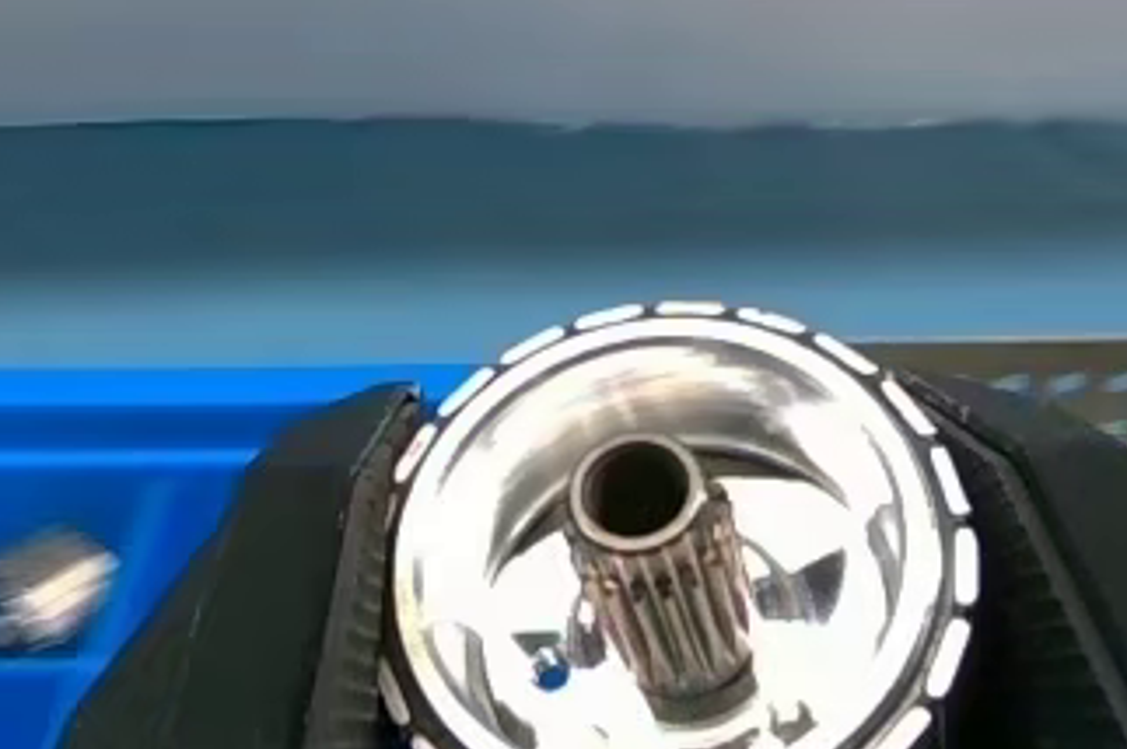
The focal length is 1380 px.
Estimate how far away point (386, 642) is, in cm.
8.0
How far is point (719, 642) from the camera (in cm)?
7.8
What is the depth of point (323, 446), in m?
0.09
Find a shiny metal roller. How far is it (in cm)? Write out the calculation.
Pixel: (673, 628)
Edges: (390, 609), (963, 648)
Span in pixels = √((963 - 390)² + (648 - 609)²) = 574 px
Real span ≈ 3.2 cm
Depth = focal length · real span / span in pixels = 1380 · 3.2 / 574 = 7.7 cm
